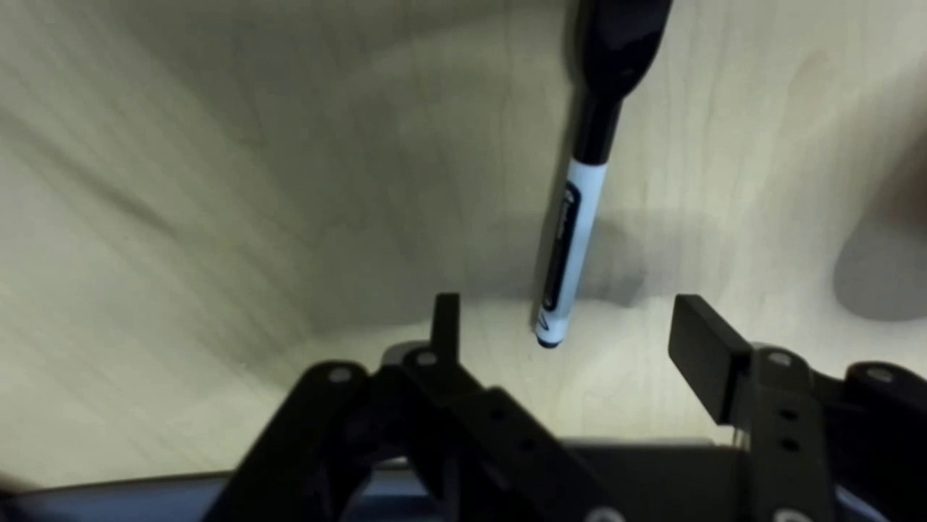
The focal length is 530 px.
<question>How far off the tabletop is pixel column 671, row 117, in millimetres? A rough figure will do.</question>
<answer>around 0 mm</answer>
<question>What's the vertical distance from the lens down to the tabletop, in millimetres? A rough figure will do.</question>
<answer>around 129 mm</answer>
